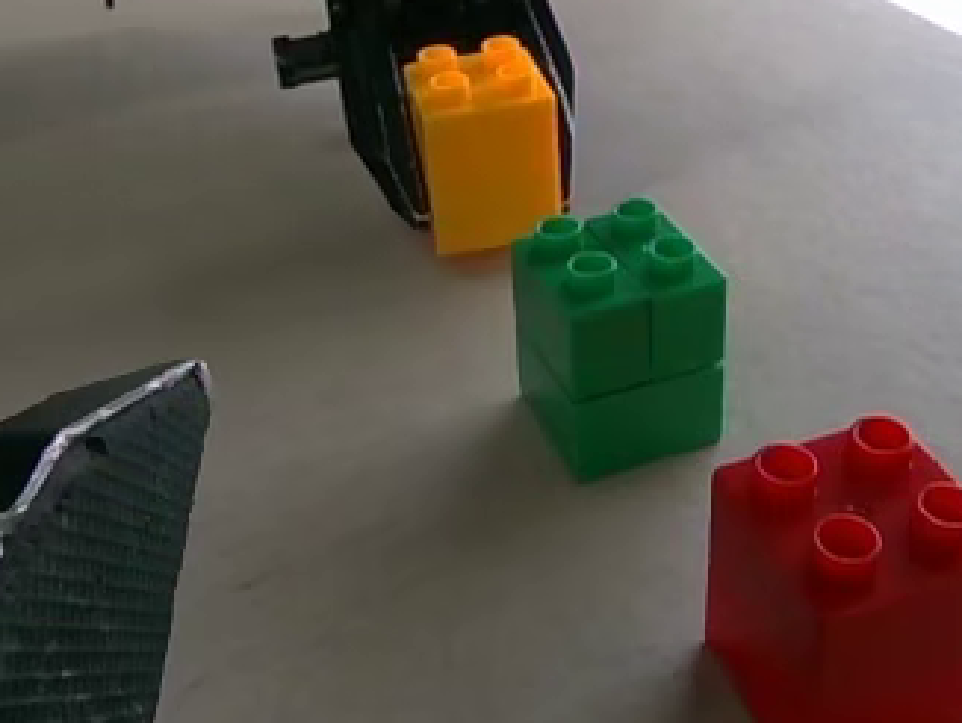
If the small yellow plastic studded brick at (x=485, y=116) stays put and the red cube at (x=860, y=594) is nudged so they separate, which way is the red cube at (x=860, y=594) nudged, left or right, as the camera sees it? right
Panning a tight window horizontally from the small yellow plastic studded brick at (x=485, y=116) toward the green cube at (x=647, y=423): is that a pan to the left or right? right
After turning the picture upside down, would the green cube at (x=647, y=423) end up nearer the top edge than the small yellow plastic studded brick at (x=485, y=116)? yes
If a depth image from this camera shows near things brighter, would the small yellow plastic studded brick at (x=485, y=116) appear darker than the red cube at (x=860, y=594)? yes
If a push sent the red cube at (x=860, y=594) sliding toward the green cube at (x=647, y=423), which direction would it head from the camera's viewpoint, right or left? left
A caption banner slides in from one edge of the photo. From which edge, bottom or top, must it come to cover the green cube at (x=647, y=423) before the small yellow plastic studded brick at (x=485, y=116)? bottom
